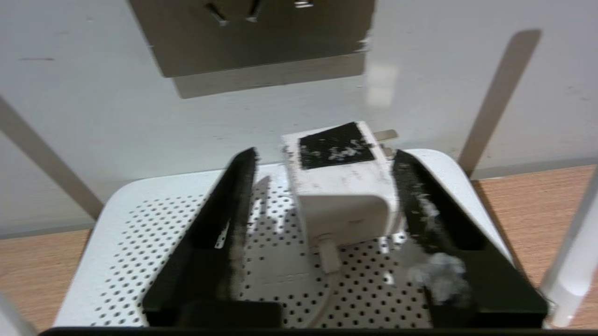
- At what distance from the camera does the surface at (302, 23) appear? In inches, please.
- 4.6 inches
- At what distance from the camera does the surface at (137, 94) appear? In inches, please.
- 5.7 inches
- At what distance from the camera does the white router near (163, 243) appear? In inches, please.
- 6.5 inches
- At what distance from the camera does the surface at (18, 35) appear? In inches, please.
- 4.8 inches
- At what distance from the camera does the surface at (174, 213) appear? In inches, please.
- 6.9 inches
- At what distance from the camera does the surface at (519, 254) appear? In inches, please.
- 6.8 inches
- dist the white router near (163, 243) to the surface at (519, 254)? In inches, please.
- 7.7 inches
